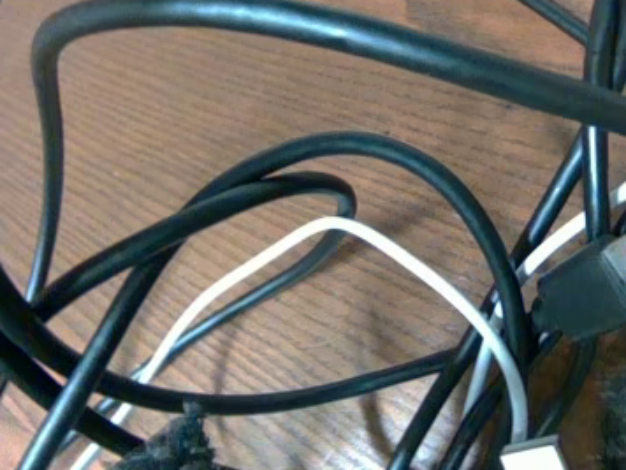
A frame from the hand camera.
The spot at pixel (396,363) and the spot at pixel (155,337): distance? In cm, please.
9.0 cm
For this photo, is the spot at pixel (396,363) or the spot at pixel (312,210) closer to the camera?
the spot at pixel (396,363)
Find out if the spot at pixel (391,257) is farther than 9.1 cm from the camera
yes
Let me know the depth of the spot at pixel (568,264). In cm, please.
9.6 cm
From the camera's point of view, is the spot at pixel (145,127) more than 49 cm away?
no
